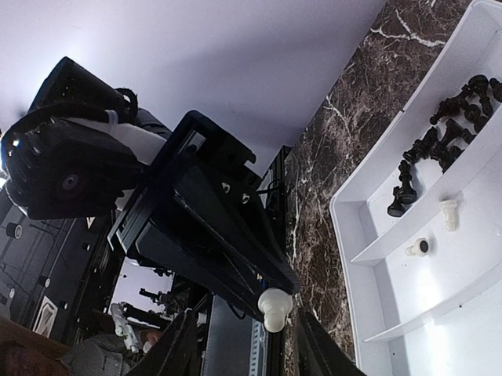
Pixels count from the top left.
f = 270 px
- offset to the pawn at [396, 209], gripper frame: 141 mm to the right, 26 mm down, 131 mm forward
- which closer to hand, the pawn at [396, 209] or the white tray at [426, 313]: the white tray
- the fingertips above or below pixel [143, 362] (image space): above
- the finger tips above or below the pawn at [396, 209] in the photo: below
